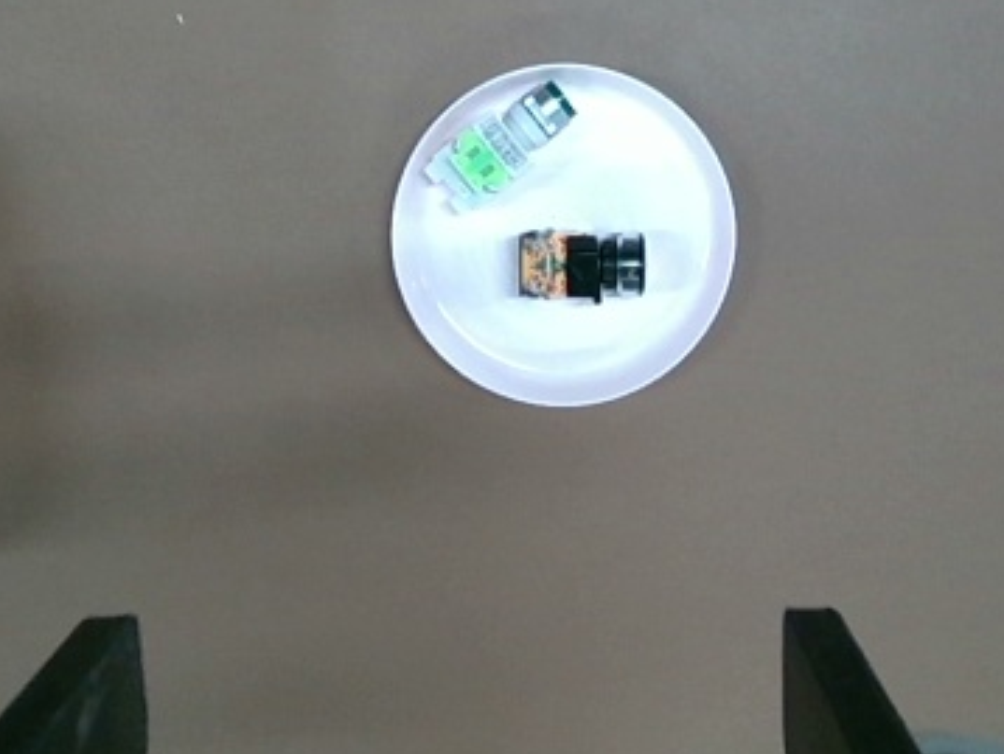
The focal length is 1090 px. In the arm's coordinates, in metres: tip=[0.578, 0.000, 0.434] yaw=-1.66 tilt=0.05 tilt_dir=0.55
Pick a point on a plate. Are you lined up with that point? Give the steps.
Plate: pixel (629, 169)
Going straight down, the gripper lands at: (528, 289)
Error right in the image ≈ 0.056 m
Error up in the image ≈ 0.061 m
Image right, in the arm's axes = (cos(yaw), sin(yaw)) = (cos(-1.66), sin(-1.66)) = (-0.089, -0.996)
Image up, in the arm's axes = (-sin(yaw), cos(yaw)) = (0.996, -0.089)
Move = error right × image right + error up × image up = 0.056 × (-0.089, -0.996) + 0.061 × (0.996, -0.089) = (0.056, -0.061) m
Goal = tip + move = (0.578, 0.000) + (0.056, -0.061) = (0.634, -0.061) m
Length of the move = √(0.056² + (-0.061)²) = 0.083 m
Lined up (within 0.02 m)? 0.083 ≥ 0.02, so no
